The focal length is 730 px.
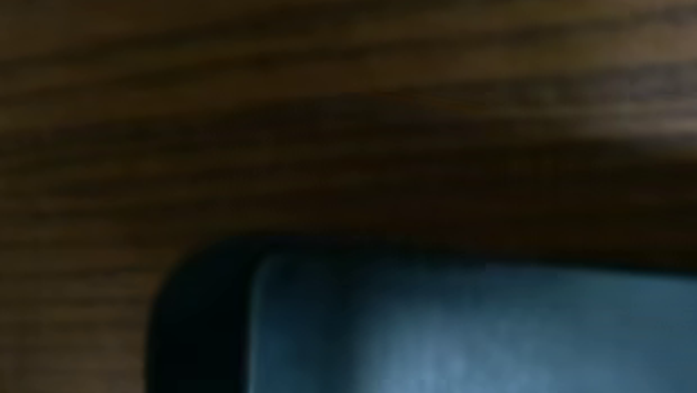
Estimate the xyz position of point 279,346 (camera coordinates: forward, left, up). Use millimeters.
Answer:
(177, 17, -37)

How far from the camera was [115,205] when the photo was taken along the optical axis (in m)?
0.175

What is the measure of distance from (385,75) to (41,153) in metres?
0.086

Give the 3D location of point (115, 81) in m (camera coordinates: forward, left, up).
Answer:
(0.172, 0.055, 0.027)

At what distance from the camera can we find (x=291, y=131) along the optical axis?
0.556 feet

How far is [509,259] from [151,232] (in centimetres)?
8.5

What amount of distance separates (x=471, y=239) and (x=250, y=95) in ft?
0.200

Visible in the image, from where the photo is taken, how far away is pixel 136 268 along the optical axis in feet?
0.581

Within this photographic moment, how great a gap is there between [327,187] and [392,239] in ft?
0.064

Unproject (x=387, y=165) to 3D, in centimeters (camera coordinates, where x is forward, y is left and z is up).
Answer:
(16.8, -0.9, 0.7)

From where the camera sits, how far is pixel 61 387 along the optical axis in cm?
18.3

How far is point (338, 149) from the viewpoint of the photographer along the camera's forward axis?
169 millimetres

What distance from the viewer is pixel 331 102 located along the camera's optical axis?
0.168 meters

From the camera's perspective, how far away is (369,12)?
0.165 metres

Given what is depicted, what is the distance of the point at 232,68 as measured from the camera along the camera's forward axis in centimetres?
16.9

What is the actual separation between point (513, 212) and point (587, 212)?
1.6 centimetres

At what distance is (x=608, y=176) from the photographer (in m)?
0.165
